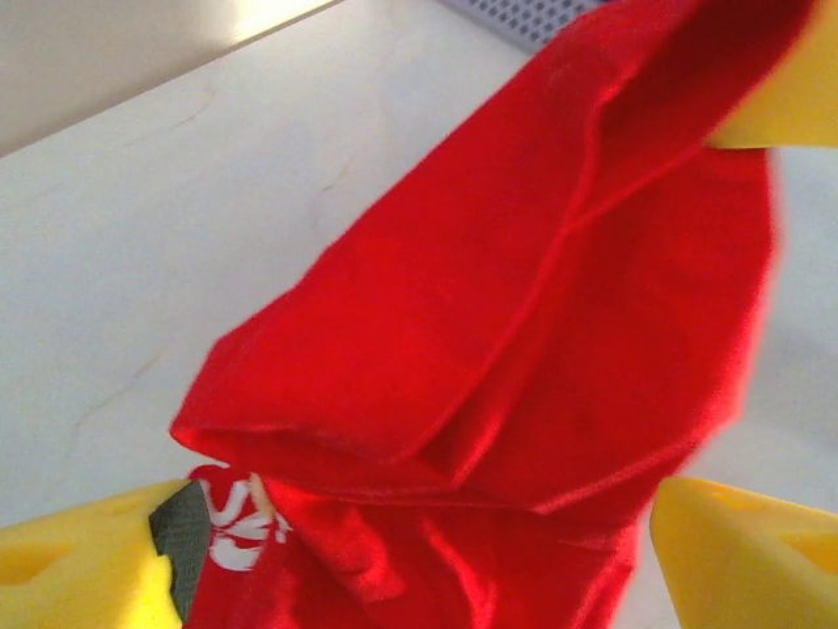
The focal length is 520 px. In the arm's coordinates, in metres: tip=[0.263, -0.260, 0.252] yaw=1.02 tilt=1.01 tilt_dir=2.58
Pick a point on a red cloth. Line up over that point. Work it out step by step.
Red cloth: at (455, 361)
Spot straight below the gripper: (425, 579)
Gap right in the image ≈ 0.006 m
Gap up in the image ≈ 0.028 m
Image right, in the arm's axes = (cos(yaw), sin(yaw)) = (cos(1.02), sin(1.02)) = (0.523, 0.852)
Image up, in the arm's axes = (-sin(yaw), cos(yaw)) = (-0.852, 0.523)
Move = gap right × image right + gap up × image up = 0.006 × (0.523, 0.852) + 0.028 × (-0.852, 0.523) = (-0.021, 0.020) m
New position = tip + move = (0.263, -0.260) + (-0.021, 0.020) = (0.242, -0.240) m
Length of the move = √((-0.021)² + 0.020²) = 0.029 m
Lined up before the move (within 0.02 m)? 0.029 ≥ 0.02, so no
